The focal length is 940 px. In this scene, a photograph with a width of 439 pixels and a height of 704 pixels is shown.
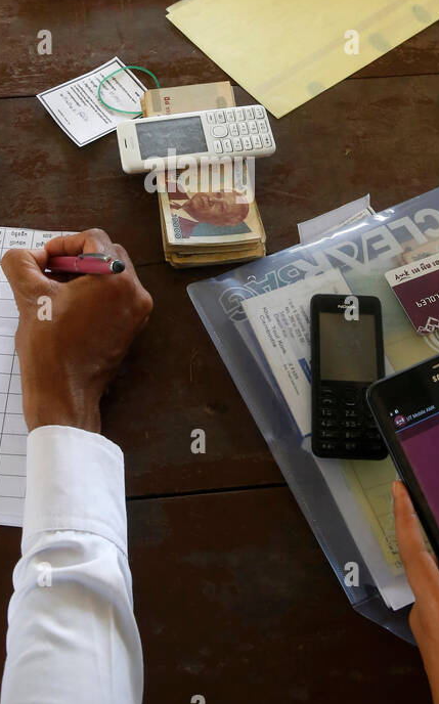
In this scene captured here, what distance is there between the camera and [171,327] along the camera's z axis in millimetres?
948

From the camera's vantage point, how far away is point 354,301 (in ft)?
3.08

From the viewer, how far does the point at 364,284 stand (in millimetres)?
963

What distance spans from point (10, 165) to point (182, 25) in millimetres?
280

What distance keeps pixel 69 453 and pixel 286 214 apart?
1.16 ft

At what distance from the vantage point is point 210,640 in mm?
829

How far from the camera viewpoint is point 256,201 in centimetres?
101

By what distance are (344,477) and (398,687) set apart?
174mm

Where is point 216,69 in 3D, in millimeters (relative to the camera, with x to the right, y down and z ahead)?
(-3, -334, 1084)

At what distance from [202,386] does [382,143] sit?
36 cm

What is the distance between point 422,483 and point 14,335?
1.34 ft

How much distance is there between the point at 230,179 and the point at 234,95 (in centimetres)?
13

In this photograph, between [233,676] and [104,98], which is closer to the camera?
[233,676]

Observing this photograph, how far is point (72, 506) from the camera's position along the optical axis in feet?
2.68

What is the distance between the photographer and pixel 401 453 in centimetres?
84

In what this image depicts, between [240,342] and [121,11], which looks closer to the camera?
[240,342]

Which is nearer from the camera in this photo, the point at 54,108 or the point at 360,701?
the point at 360,701

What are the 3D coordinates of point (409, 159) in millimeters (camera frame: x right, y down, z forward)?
(213, -215, 1039)

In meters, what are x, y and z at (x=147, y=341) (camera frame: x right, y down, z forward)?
(-0.07, -0.01, 0.94)

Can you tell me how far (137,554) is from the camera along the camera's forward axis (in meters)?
0.86

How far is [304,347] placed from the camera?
3.06 ft
